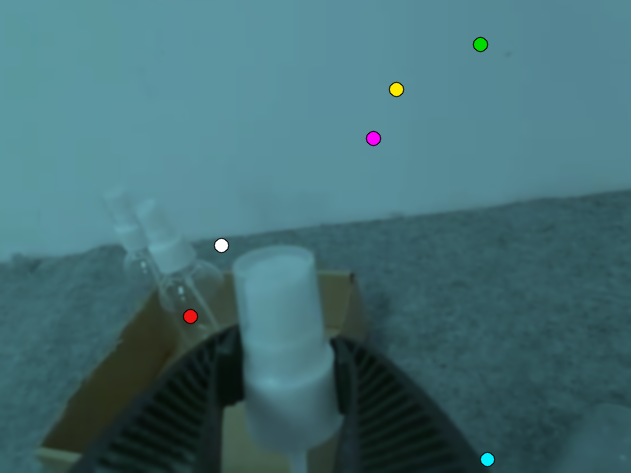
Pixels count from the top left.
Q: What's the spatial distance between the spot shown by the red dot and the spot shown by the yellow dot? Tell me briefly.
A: Around 12.0in, point to point.
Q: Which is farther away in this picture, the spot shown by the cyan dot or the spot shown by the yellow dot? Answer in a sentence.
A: The spot shown by the yellow dot, it's more distant.
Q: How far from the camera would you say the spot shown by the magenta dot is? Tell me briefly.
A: Estimated at 21.9in.
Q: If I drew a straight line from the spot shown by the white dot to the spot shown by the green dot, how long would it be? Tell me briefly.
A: Roughly 14.7in.
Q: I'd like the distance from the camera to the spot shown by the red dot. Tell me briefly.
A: Around 15.4in.
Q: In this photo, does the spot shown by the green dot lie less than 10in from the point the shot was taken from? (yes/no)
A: No
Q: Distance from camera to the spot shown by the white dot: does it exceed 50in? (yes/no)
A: No
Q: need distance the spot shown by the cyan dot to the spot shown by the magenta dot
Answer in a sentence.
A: The distance is about 13.6in.
